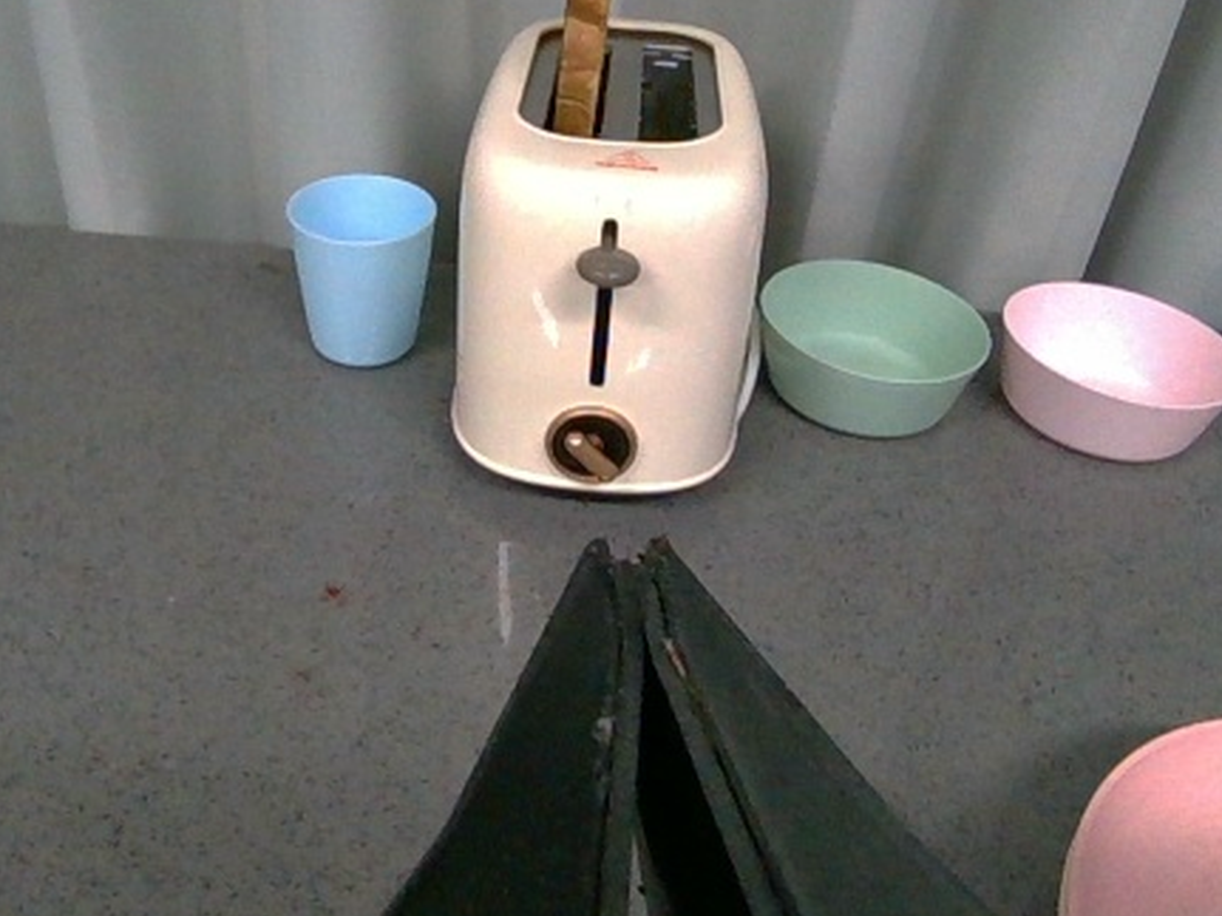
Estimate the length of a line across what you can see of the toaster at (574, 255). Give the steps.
True size ≈ 12.3 cm
Edge pixels: (457, 251), (758, 263)
Size in the image = √((758 − 457)² + (263 − 251)²) = 301 px
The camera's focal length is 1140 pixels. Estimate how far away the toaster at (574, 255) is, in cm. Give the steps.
Distance from the camera = focal length × true size ÷ size in the image = 1140 × 12.3 ÷ 301 = 46.6 cm
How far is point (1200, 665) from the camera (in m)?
0.45
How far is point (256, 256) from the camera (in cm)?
72.5
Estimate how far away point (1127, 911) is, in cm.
34.3
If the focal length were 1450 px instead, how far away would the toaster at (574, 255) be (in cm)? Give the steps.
Distance from the camera = focal length × true size ÷ size in the image = 1450 × 12.3 ÷ 301 = 59.3 cm
